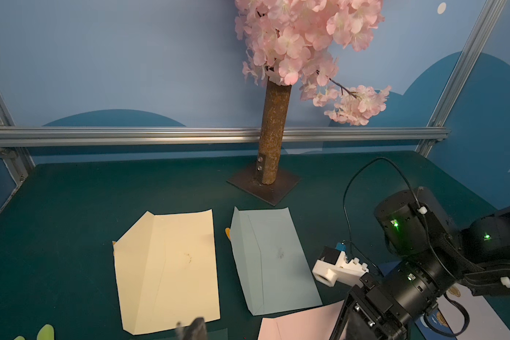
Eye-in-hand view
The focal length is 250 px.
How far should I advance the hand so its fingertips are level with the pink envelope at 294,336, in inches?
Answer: 5.9 in.
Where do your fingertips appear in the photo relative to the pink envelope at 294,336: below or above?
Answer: Above.
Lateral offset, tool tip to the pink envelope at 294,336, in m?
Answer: Right 0.025 m.
